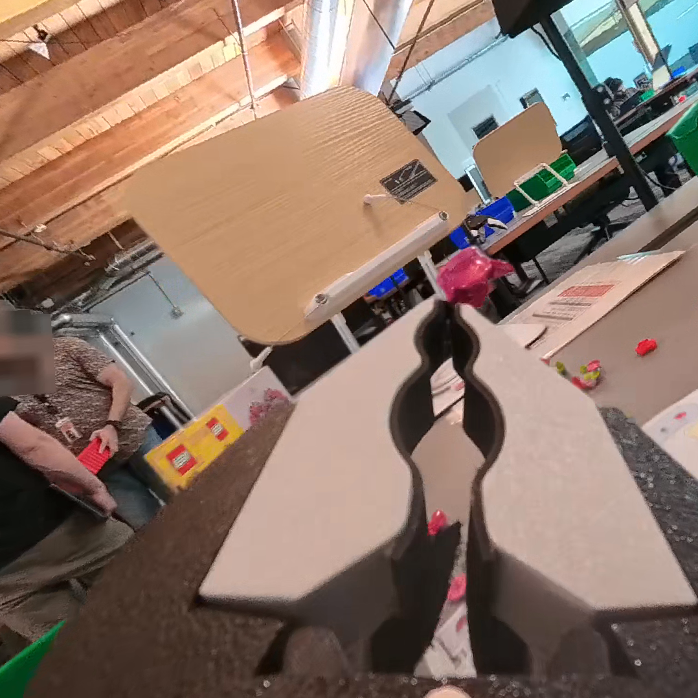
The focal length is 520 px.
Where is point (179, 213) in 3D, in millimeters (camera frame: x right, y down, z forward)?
(-159, -133, 562)

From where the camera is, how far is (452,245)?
2508 millimetres

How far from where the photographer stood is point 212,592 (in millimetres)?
68

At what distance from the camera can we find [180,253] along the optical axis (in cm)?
54.6

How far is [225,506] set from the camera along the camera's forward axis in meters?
0.080

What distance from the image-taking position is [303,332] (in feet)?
1.772

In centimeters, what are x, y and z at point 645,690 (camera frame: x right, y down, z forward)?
(3.0, 3.4, 4.7)

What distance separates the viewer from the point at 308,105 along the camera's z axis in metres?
0.659

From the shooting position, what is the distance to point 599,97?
0.722 meters

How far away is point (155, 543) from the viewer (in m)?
0.076

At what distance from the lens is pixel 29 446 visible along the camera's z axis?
6.271 feet

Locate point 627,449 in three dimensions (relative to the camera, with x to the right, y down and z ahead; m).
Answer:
(0.046, 0.017, 0.079)
